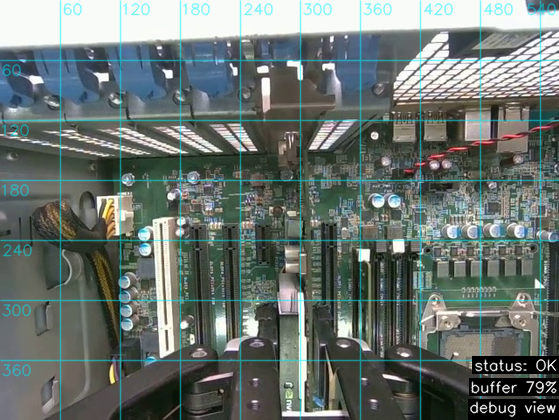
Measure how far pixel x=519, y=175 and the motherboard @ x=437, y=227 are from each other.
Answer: ~61 millimetres
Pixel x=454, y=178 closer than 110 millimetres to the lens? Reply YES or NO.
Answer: NO
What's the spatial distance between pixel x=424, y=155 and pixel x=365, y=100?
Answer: They're about 123 millimetres apart.
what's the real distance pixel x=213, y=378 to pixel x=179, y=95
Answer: I get 83 millimetres.
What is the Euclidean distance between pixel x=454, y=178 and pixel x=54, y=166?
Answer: Close to 228 millimetres.
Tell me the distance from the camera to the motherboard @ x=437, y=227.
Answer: 215 millimetres, roughly.
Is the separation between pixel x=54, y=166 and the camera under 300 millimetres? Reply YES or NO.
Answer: YES
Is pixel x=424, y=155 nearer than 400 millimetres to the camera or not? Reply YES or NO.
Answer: YES
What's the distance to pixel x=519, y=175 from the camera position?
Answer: It's 213 millimetres away.
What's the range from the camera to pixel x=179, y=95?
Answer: Approximately 105 millimetres.
